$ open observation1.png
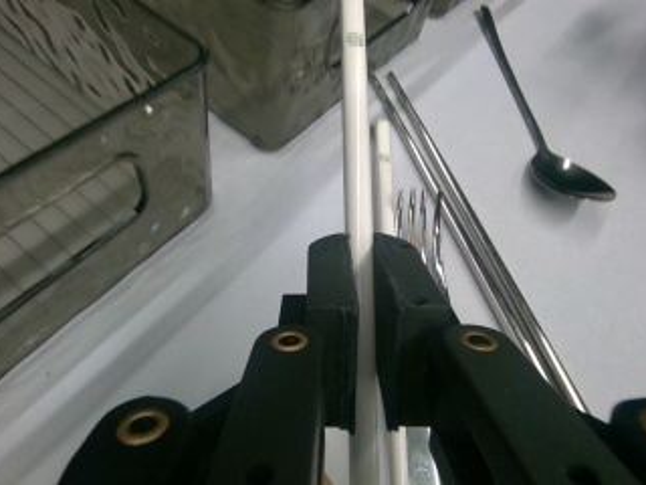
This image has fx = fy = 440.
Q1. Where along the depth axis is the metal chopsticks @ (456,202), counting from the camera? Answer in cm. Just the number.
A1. 22.1

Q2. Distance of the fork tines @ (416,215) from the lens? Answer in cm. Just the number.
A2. 21.3

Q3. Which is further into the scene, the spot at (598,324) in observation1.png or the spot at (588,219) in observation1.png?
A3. spot at (588,219) in observation1.png

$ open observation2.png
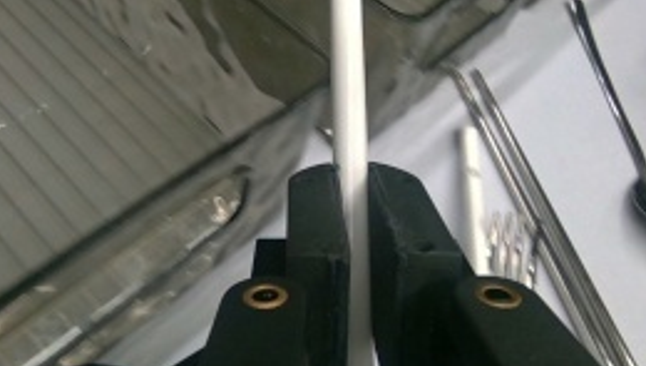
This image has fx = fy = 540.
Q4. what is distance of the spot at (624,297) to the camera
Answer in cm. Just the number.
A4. 23.4

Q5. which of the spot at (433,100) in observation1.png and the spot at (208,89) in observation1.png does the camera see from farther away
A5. spot at (433,100) in observation1.png

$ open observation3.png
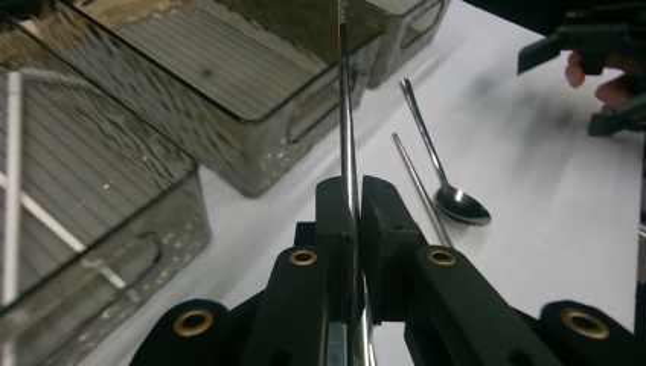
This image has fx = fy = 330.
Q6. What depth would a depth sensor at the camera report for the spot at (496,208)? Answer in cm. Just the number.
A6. 27.1

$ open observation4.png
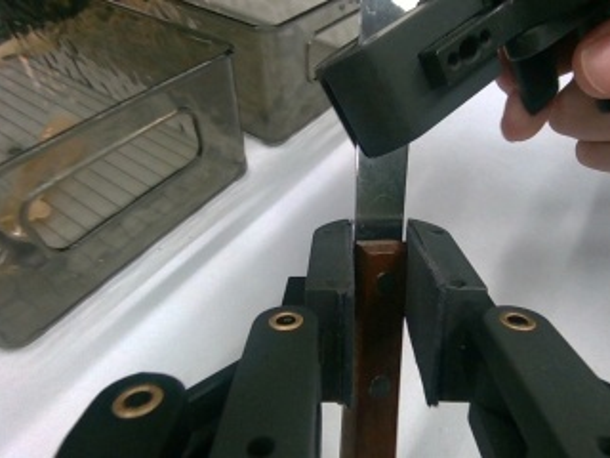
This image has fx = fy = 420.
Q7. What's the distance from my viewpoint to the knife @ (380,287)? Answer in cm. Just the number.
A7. 9.0

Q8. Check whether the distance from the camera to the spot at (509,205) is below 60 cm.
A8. yes

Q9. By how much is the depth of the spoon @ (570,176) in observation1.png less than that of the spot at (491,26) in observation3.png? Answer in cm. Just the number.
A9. 22.6

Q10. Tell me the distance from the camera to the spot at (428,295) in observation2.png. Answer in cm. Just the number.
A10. 7.8

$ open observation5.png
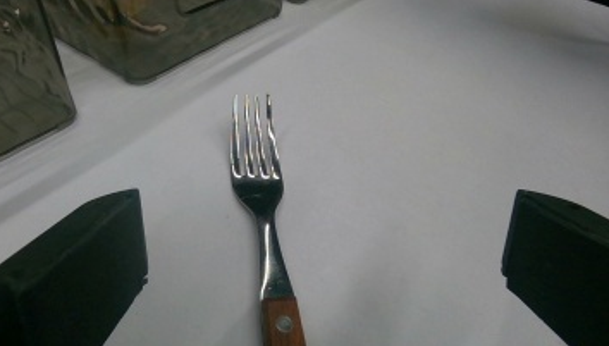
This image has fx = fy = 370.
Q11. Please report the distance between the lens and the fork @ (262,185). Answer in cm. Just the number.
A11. 17.7

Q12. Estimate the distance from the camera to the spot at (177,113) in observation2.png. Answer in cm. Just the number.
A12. 22.8

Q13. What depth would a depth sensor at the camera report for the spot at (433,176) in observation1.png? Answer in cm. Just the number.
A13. 22.7

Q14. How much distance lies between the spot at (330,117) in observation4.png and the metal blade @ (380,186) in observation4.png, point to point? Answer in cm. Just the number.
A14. 22.2

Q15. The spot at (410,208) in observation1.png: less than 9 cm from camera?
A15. no

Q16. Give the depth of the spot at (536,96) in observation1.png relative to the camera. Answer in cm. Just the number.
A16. 27.7

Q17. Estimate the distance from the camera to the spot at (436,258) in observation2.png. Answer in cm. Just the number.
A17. 7.8

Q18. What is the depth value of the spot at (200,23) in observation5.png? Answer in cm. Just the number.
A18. 22.9

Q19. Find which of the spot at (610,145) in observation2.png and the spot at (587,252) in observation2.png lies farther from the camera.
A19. spot at (610,145) in observation2.png

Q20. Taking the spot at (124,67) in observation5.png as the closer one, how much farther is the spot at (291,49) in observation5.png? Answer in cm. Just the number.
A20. 6.5

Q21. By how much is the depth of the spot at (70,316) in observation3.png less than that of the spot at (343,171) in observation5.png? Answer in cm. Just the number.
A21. 5.9

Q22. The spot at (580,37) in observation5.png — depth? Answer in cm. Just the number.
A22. 38.5

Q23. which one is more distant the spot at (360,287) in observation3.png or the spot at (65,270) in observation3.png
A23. spot at (65,270) in observation3.png

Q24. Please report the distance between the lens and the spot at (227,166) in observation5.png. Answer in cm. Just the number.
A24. 18.5

